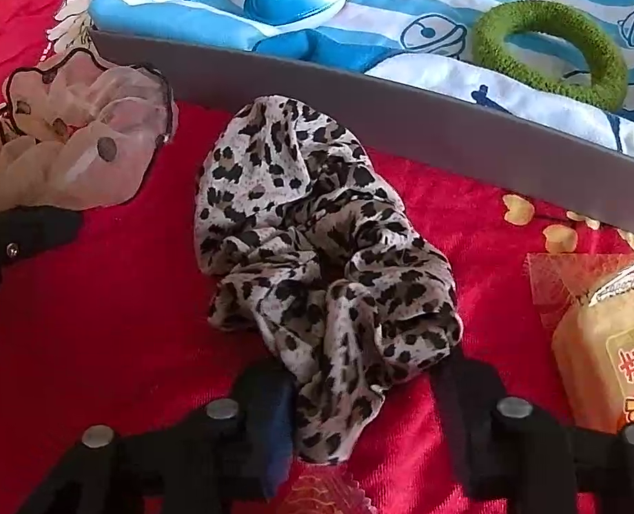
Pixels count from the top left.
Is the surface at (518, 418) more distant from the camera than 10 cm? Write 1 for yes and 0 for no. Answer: 0
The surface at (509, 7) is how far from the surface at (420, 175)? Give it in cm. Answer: 10.8 cm
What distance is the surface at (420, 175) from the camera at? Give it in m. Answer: 0.152 m
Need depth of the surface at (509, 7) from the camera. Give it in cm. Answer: 16.6 cm
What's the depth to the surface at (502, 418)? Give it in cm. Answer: 7.0 cm
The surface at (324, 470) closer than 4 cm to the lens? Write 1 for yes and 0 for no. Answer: 0
